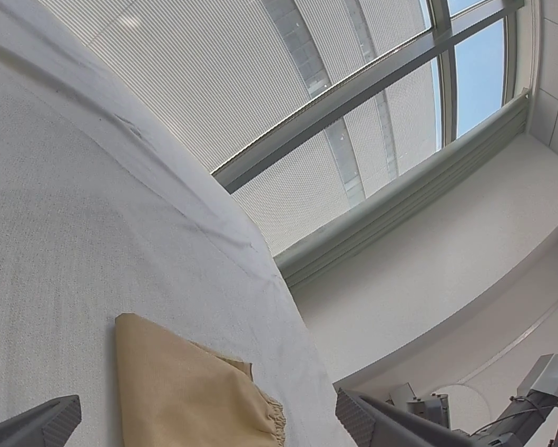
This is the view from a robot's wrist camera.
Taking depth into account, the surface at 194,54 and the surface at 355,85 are 82.0 cm apart.
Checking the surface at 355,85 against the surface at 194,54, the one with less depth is the surface at 194,54.
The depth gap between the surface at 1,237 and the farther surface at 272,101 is 121.8 cm.
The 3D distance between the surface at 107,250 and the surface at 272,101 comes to 128.3 cm.
